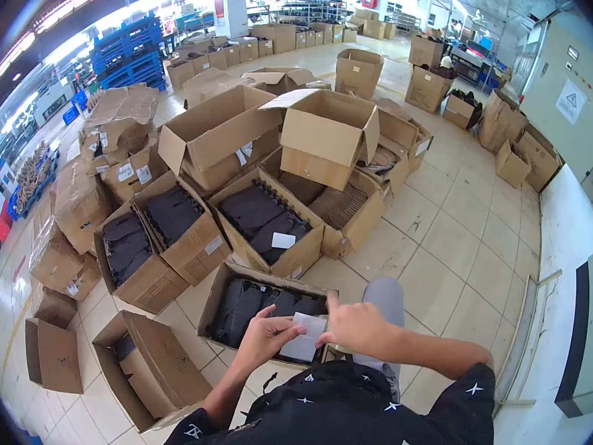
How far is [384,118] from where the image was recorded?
113.5cm

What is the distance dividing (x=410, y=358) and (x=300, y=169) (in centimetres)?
85.4

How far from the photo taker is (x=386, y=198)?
1332 mm

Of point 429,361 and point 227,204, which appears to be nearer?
point 429,361

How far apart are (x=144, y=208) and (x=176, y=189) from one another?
211 mm

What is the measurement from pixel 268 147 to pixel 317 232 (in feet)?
1.876

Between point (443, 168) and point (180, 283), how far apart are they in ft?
6.632

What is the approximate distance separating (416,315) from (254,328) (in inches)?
38.32

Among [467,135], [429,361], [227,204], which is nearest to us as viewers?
[429,361]

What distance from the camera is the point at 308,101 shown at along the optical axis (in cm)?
92.9

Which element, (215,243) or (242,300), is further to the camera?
(215,243)

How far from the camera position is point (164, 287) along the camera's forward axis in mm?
951

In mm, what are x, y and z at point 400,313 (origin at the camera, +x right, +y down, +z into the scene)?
(317, 279, 606)

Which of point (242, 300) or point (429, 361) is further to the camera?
point (242, 300)

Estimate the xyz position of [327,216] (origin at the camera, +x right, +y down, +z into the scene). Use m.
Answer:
(0.152, -0.029, 1.119)

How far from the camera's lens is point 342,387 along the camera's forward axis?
402mm

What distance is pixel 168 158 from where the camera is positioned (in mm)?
883

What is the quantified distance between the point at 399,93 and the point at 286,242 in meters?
2.639

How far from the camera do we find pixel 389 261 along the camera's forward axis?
1.144 m

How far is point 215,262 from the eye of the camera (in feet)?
3.609

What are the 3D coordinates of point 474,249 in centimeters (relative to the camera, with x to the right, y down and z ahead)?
(117.4, 17.3, 116.1)

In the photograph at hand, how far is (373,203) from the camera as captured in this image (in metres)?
1.067

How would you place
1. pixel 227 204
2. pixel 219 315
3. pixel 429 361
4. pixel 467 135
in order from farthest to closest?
pixel 467 135 → pixel 227 204 → pixel 219 315 → pixel 429 361
